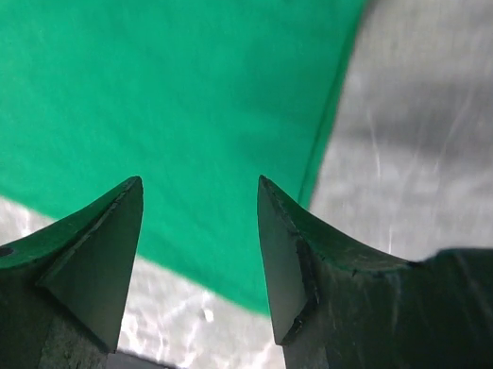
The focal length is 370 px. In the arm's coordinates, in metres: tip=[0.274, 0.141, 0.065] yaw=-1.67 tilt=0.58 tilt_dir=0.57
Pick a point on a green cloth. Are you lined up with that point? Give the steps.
Green cloth: pixel (85, 53)
Spot straight below the gripper: (239, 137)
Error right in the image ≈ -0.089 m
Error up in the image ≈ 0.038 m
Image right, in the arm's axes = (cos(yaw), sin(yaw)) = (cos(-1.67), sin(-1.67)) = (-0.099, -0.995)
Image up, in the arm's axes = (-sin(yaw), cos(yaw)) = (0.995, -0.099)
Move = error right · image right + error up · image up = -0.089 · (-0.099, -0.995) + 0.038 · (0.995, -0.099) = (0.047, 0.085) m
Target = tip + move = (0.274, 0.141) + (0.047, 0.085) = (0.321, 0.226) m
Length of the move = √(0.047² + 0.085²) = 0.097 m
Lined up (within 0.02 m)? 0.097 ≥ 0.02, so no
